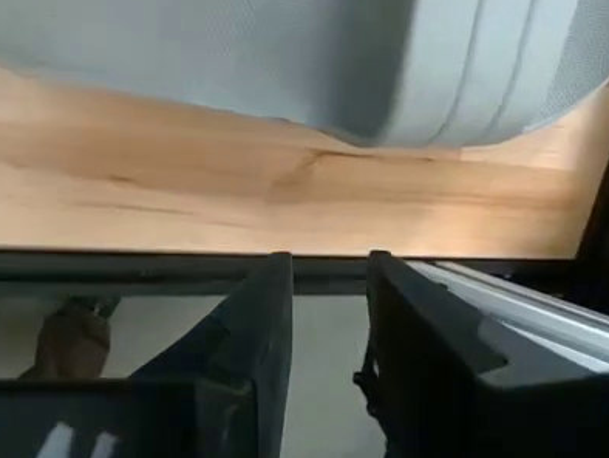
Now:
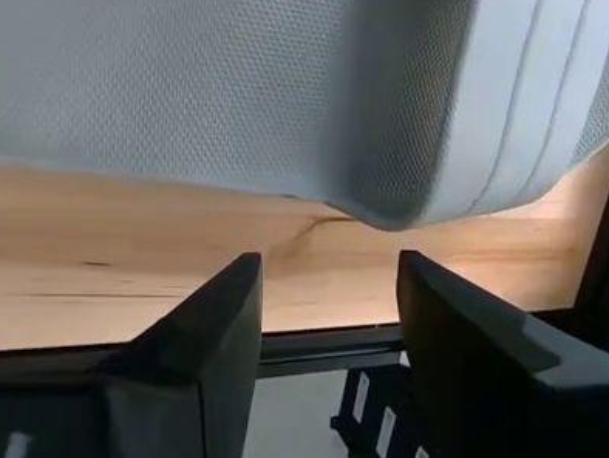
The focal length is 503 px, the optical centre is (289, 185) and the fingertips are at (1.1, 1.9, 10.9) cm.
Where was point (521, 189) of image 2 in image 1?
[490, 122]
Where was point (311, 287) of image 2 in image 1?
[315, 215]
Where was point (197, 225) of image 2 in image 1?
[211, 150]
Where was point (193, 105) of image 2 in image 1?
[201, 36]
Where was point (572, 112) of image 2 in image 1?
[542, 48]
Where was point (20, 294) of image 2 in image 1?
[62, 201]
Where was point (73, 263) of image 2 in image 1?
[104, 177]
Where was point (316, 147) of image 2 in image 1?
[304, 75]
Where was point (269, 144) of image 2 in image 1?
[264, 70]
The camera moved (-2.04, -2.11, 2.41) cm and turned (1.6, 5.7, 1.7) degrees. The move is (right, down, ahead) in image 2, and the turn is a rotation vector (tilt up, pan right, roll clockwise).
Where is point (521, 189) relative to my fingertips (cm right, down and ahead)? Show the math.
Same point in image 1: (490, 122)
Lens distortion: small
With the camera's turn undone = (490, 122) rotated by (-1.6, -5.7, -1.7) degrees = (432, 133)
Shift in x = 432 - 521 = -89 px
Pixels from centre = 432 - 289 = 143 px
Depth = (focal length * move right - pixels from centre * move ahead) / shift = (503 * (-2.04) - 143 * 2.41) / (-89) = (-1026.12 - 344.63) / (-89) = -1370.75 / (-89) = 15.4 cm
Right of the camera = (x - centre x) * depth / focal length = (521 - 289) * 15.4 / 503 = 7.1 cm
Down from the camera = (y - centre y) * depth / focal length = (189 - 185) * 15.4 / 503 = 0.1 cm
Offset = (right, down, depth) - fingertips = (7.1, 0.1, 15.4) - (1.1, 1.9, 10.9) = (6.0, -1.8, 4.5) cm
Between the fingers? no
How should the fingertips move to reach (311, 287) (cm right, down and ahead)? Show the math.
Same point in image 1: (315, 215)
Lens distortion: small
With the camera's turn undone = (315, 215) rotated by (-1.6, -5.7, -1.7) degrees = (266, 229)
Shift in y = 229 - 287 = -58 px
Pixels from centre = 229 - 185 = 44 px
Depth = (focal length * move down - pixels from centre * move ahead) / shift = (503 * (-2.11) - 44 * 2.41) / (-58) = (-1061.33 - 106.04) / (-58) = -1167.37 / (-58) = 20.1 cm
Right of the camera = (x - centre x) * depth / focal length = (311 - 289) * 20.1 / 503 = 0.9 cm
Down from the camera = (y - centre y) * depth / focal length = (287 - 185) * 20.1 / 503 = 4.1 cm
Offset = (right, down, depth) - fingertips = (0.9, 4.1, 20.1) - (1.1, 1.9, 10.9) = (-0.2, 2.2, 9.2) cm
Between the fingers? no
